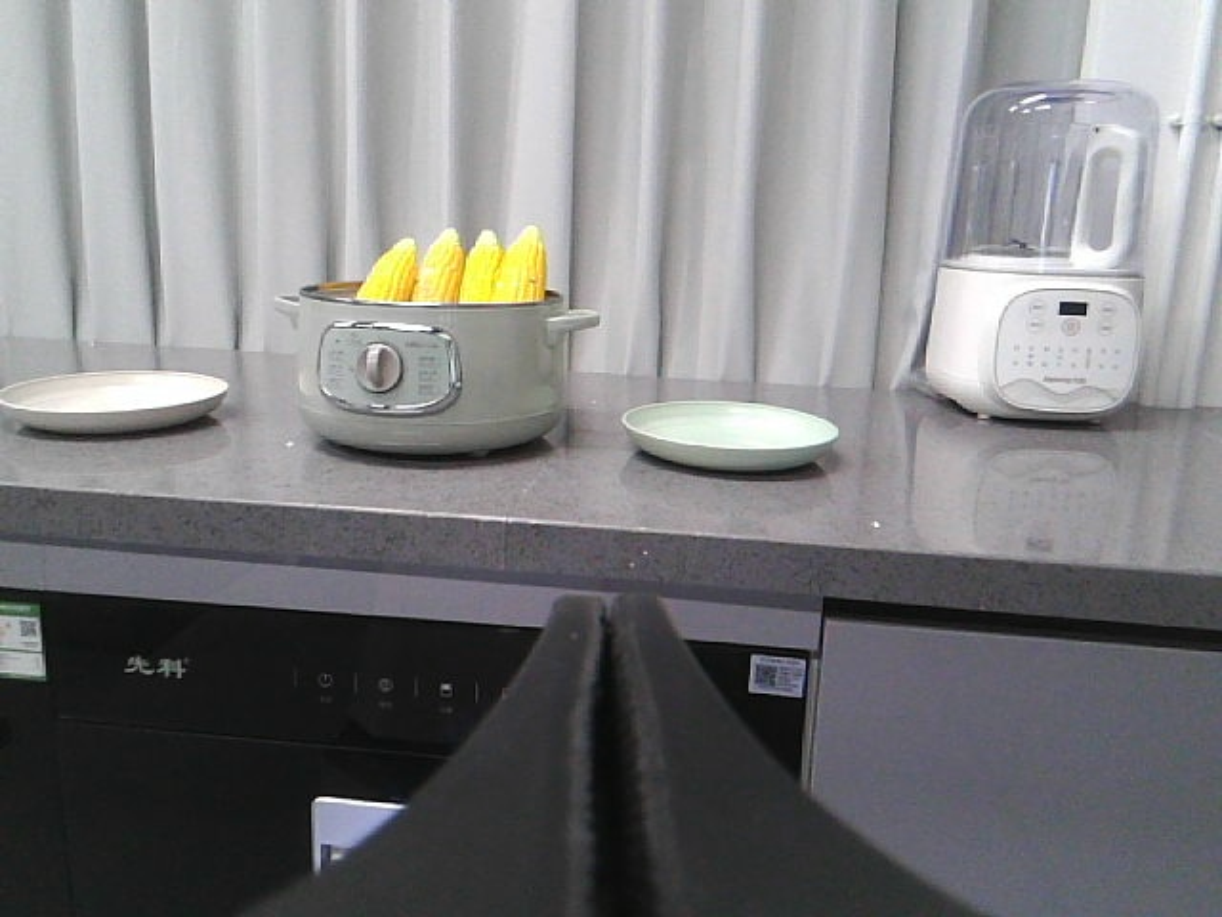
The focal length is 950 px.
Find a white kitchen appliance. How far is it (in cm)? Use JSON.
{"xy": [1037, 304], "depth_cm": 100.1}
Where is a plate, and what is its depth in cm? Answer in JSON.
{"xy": [707, 447], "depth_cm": 78.4}
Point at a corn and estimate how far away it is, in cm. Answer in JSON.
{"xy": [392, 276], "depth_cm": 90.4}
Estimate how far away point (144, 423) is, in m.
0.842
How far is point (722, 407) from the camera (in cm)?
95.0
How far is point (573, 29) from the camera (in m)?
1.177
